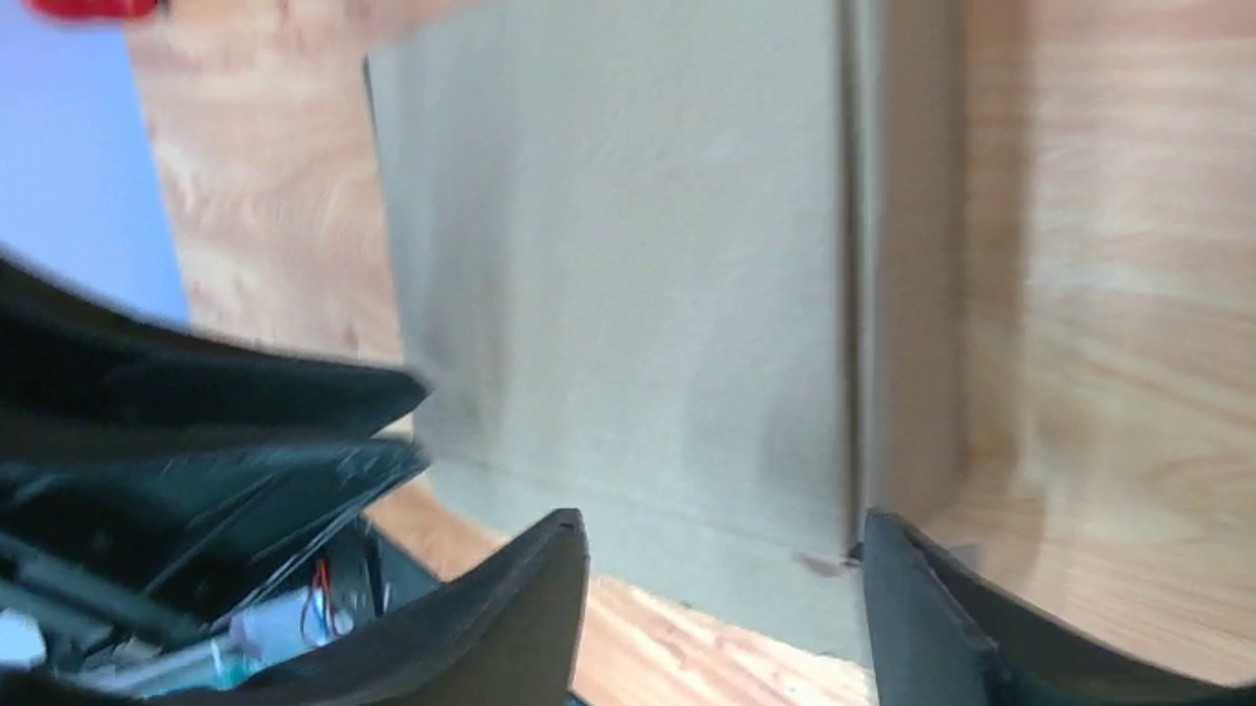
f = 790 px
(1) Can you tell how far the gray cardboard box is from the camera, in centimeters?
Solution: Roughly 17.0 cm
